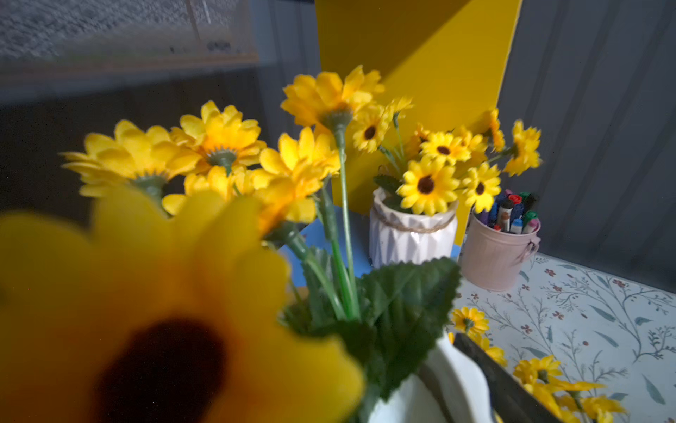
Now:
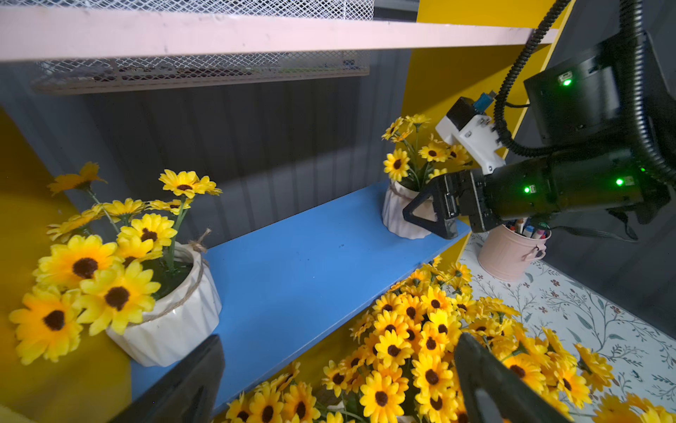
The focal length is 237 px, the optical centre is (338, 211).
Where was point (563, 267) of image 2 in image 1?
[542, 247]
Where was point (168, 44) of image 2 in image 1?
out of view
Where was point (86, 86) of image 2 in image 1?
out of view
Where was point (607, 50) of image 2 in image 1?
moved
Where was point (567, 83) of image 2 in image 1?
moved
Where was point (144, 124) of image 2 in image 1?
out of view
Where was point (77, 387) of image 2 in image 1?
out of view
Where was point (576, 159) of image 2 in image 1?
out of view
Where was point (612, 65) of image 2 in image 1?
moved
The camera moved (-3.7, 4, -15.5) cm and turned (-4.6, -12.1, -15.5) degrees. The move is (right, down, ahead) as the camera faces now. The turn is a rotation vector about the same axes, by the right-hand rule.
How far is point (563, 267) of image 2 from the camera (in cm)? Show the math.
Match in image 1: (542, 247)
Lens distortion: small
Without the rotation = (542, 247) rotated by (4.6, 12.1, 15.5) degrees = (623, 306)
Shift in x = 623 - 563 = 60 px
Pixels from centre = 623 - 338 = 285 px
Depth = (focal length * move right - pixels from centre * move ahead) / shift = (237 * (-3.7) - 285 * (-15.5)) / 60 = (-876.9 - (-4417.5)) / 60 = 3540.6 / 60 = 59.0 cm
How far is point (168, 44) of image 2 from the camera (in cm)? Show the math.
Match in image 1: out of view, so can't triangulate
Depth by eye ~ 8.5 cm
